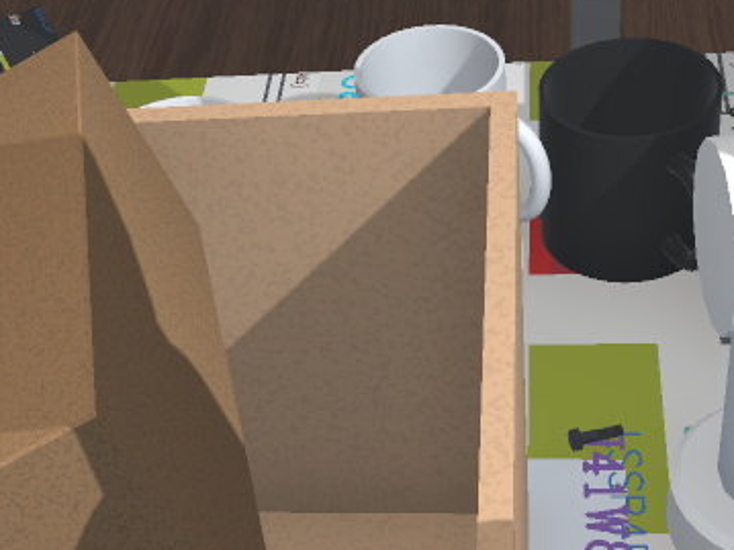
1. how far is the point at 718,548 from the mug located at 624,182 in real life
20.1 centimeters
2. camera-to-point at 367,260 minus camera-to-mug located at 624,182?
-16.2 centimeters
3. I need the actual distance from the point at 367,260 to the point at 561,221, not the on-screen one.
22.5 centimeters
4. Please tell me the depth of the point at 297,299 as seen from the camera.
57.0 centimeters
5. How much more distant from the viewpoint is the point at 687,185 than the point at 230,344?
10.7 centimeters
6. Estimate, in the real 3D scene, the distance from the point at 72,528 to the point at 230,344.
30.6 centimeters
